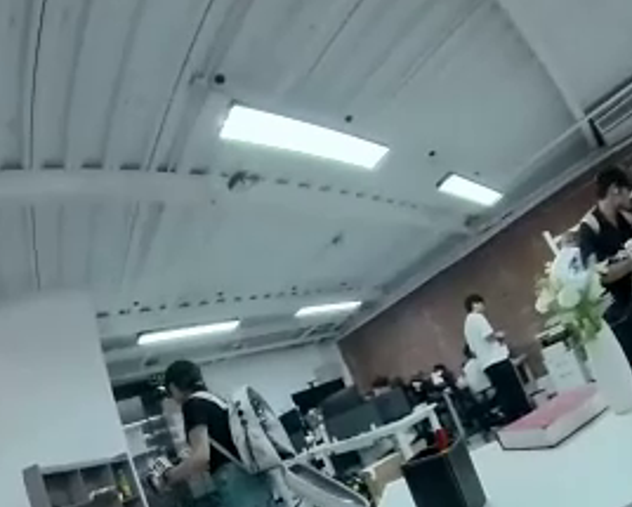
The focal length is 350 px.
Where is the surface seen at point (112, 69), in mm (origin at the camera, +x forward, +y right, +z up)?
(1676, -1001, 986)

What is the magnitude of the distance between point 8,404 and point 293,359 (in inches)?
137.81

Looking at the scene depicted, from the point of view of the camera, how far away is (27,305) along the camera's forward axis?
2443 mm

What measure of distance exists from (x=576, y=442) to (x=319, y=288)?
425.0 cm

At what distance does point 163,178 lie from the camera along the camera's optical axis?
92.67 inches

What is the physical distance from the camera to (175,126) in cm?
215.4

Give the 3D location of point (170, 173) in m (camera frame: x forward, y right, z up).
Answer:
(2.417, -0.978, 0.579)

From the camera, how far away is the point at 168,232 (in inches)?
113.86

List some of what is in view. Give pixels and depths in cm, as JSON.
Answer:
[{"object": "pen holder", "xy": [444, 486], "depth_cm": 43.9}]

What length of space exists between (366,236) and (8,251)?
3.629m

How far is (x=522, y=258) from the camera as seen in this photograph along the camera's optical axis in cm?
439.7

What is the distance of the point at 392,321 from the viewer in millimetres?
5179

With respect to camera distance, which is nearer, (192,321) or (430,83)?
(430,83)

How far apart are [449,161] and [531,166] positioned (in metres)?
1.406

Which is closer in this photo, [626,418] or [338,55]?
[626,418]

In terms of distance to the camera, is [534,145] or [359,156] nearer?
[359,156]

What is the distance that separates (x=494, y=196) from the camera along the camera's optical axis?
12.830 ft

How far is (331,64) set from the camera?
2.246 m
